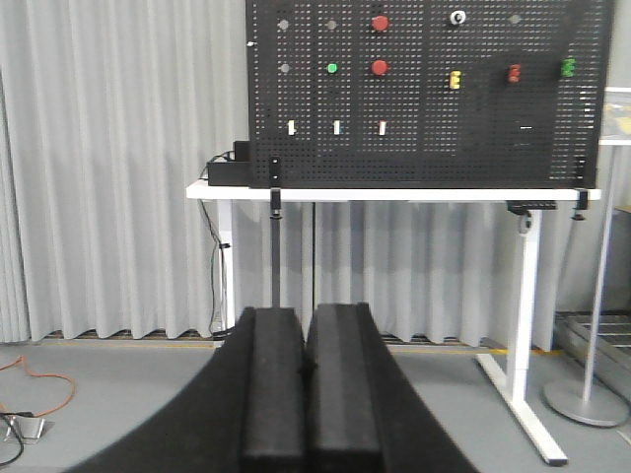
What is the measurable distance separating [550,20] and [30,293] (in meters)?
2.207

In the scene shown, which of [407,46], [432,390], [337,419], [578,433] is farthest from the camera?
[432,390]

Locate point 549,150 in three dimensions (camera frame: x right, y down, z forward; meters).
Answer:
(0.680, -0.183, 1.375)

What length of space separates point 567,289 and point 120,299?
209.3 centimetres

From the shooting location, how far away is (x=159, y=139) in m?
2.054

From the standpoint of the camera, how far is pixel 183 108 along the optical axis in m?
2.063

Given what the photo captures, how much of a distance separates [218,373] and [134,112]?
2.162 m

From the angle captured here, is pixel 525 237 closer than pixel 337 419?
No

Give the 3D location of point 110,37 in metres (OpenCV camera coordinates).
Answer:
(-0.778, -0.708, 1.953)

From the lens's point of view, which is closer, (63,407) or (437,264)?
(63,407)

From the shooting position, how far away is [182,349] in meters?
2.168

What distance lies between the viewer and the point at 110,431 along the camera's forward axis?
159.9 cm

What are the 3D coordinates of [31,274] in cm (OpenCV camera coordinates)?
(-119.5, 25.6, 212.9)

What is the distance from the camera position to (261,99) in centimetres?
133.5

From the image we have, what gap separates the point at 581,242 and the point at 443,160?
50.65 inches

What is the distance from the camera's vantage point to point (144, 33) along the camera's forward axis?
1979mm

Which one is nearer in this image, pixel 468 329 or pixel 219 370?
pixel 219 370

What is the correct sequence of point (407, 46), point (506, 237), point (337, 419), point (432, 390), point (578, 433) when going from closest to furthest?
point (337, 419) < point (407, 46) < point (578, 433) < point (432, 390) < point (506, 237)

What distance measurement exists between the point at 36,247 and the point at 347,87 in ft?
5.239

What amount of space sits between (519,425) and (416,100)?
1.174 metres

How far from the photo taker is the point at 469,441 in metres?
1.592

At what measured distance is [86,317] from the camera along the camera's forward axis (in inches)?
89.13

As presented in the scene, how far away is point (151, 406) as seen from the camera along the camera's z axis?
1.725 metres
